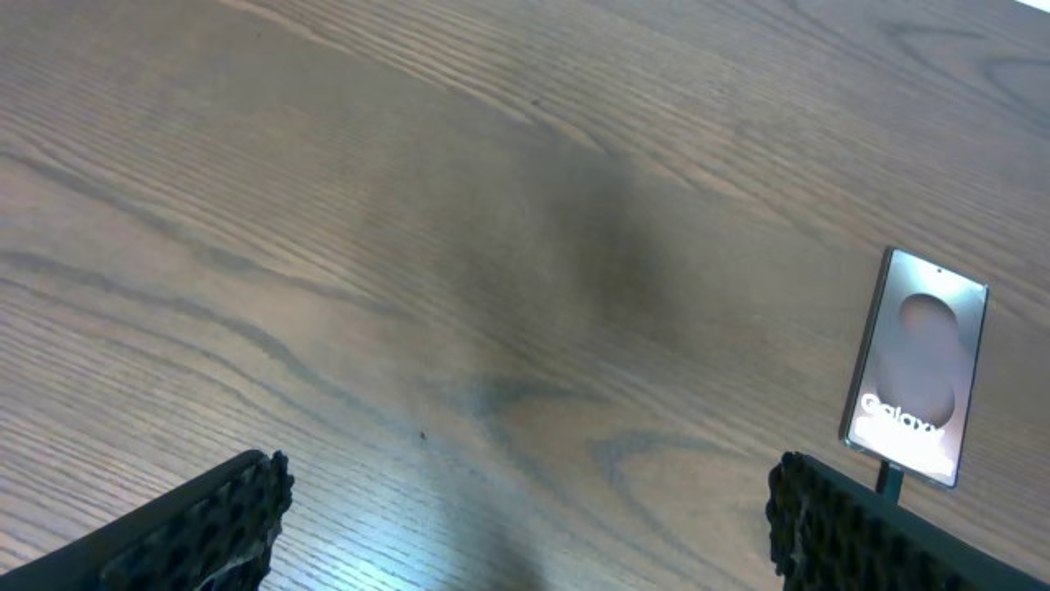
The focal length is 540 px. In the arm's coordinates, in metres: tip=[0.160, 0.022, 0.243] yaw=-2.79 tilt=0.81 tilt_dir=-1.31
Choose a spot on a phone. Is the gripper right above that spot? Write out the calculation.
Phone: at (906, 417)
Where the gripper would land: (486, 488)
Offset right in the picture ≈ 0.293 m
Offset up in the picture ≈ 0.049 m
Picture right, in the arm's axes = (cos(yaw), sin(yaw)) = (cos(-2.79), sin(-2.79)) = (-0.939, -0.344)
Picture up, in the arm's axes = (-sin(yaw), cos(yaw)) = (0.344, -0.939)
Move = offset right × picture right + offset up × picture up = 0.293 × (-0.939, -0.344) + 0.049 × (0.344, -0.939) = (-0.258, -0.147) m
Goal = tip + move = (0.160, 0.022) + (-0.258, -0.147) = (-0.098, -0.125) m
Distance to move = √((-0.258)² + (-0.147)²) = 0.297 m
Lined up (within 0.02 m)? 0.297 ≥ 0.02, so no
